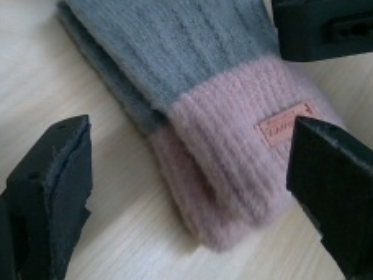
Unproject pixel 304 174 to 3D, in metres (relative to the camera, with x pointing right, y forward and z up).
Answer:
(0.030, 0.095, -0.009)

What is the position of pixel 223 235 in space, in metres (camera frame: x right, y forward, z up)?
(0.013, 0.133, -0.034)

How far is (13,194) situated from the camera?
66mm

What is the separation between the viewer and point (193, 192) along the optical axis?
133 mm

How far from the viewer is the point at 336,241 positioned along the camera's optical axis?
83mm

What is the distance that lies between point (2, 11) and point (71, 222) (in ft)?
0.30

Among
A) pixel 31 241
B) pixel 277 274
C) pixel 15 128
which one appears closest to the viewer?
pixel 31 241

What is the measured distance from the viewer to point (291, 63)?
0.17 metres

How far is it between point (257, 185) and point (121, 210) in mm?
52

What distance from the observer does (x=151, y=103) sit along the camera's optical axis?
0.14 m

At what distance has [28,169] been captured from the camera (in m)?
0.07

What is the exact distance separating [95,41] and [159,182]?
0.06 metres

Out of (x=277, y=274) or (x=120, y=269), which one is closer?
(x=120, y=269)

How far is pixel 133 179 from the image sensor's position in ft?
0.45

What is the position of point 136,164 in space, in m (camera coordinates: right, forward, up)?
(-0.020, 0.140, -0.010)

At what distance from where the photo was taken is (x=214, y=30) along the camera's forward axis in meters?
0.16

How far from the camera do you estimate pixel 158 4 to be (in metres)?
0.15

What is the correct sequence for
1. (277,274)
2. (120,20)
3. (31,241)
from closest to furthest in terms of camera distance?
1. (31,241)
2. (120,20)
3. (277,274)

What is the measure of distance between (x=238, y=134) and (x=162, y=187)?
0.04 meters

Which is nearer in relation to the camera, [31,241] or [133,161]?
[31,241]

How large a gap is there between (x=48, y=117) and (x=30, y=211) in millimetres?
66

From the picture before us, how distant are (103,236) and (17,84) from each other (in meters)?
0.06

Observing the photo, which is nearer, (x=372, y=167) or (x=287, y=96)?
(x=372, y=167)
